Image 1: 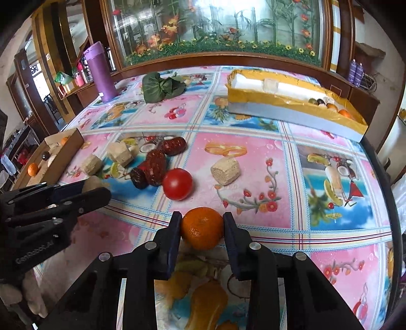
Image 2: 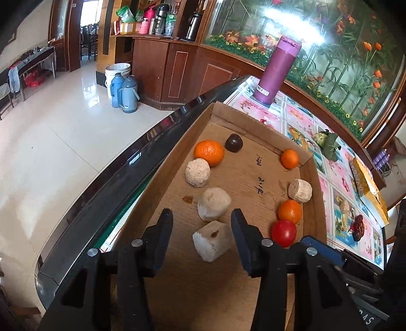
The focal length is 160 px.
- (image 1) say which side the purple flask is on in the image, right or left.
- Left.
